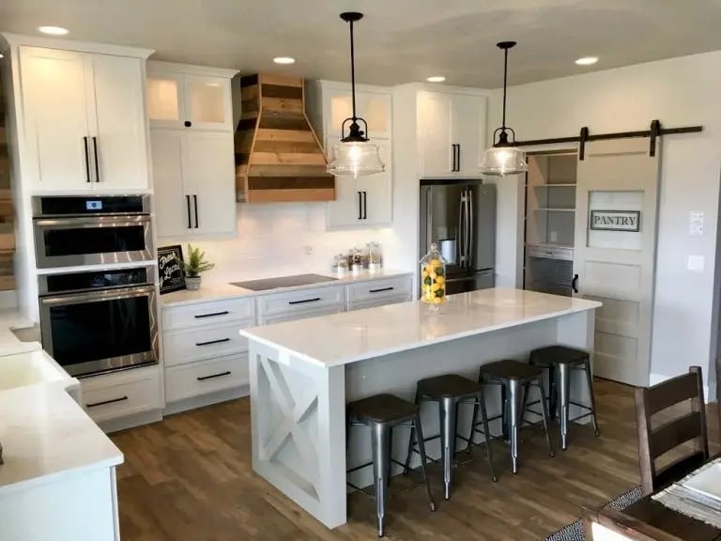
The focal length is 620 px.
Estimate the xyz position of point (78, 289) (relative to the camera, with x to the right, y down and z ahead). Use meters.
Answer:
(-1.84, 0.13, 4.07)

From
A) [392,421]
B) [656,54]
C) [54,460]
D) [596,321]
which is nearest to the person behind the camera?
[54,460]

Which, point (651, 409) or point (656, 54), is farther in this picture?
point (656, 54)

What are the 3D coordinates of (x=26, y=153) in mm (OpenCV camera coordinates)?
(-2053, -719, 3834)

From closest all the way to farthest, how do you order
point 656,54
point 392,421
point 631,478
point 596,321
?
point 392,421, point 631,478, point 656,54, point 596,321

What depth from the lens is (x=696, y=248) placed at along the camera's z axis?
472cm

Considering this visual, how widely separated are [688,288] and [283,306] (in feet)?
10.4

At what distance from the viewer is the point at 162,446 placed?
4.14 meters

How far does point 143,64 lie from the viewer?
13.8 ft

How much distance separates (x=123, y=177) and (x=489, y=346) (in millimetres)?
2684

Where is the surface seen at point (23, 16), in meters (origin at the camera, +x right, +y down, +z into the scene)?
(-1.80, -1.36, 3.34)

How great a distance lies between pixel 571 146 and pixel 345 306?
2433mm

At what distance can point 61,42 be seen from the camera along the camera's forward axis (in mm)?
3867

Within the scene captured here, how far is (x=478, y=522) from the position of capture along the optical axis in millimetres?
3158

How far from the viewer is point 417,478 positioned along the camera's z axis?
12.1ft

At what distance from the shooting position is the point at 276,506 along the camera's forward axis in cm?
334

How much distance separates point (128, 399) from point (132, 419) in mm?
191

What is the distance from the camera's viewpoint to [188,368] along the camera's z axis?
4.67m

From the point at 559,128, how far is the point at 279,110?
8.07ft

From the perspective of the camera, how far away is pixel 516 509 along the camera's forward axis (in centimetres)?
328

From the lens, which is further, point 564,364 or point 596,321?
point 596,321

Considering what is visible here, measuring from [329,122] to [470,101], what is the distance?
1.49 meters

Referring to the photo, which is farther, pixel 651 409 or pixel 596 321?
pixel 596 321
